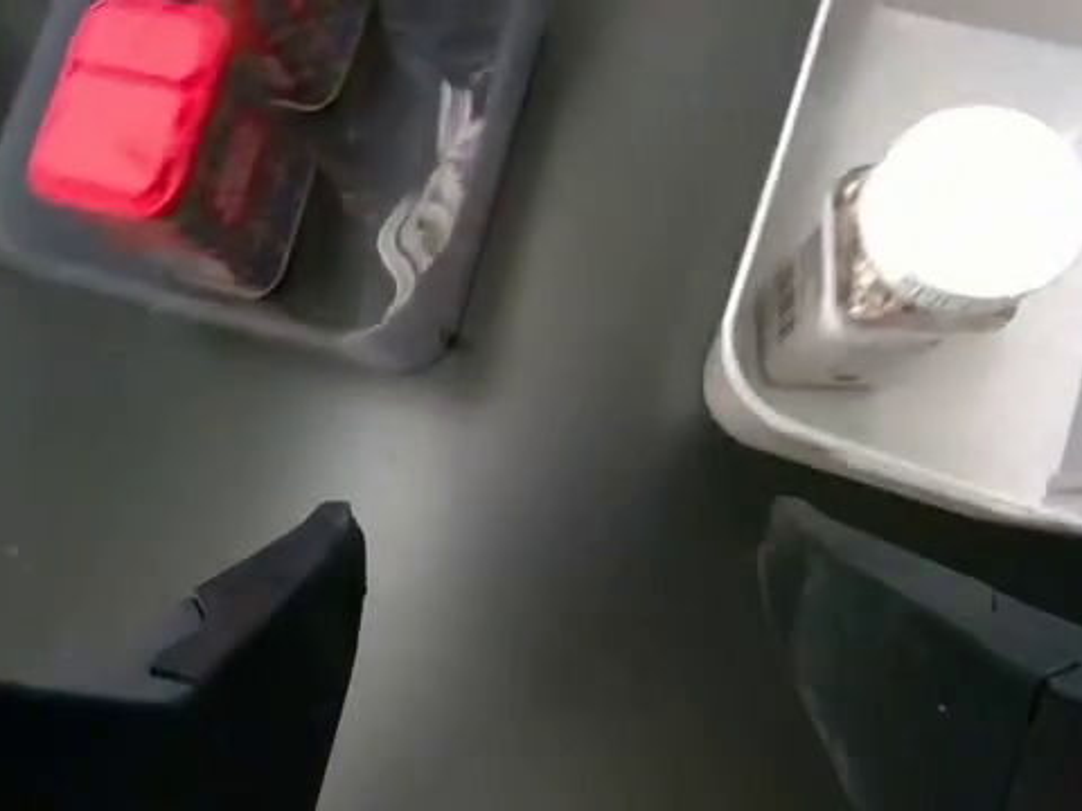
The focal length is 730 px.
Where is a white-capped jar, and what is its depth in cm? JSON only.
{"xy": [954, 226], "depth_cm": 16.0}
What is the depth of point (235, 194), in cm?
23.7
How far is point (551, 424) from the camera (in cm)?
26.9
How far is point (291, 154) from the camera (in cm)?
26.6
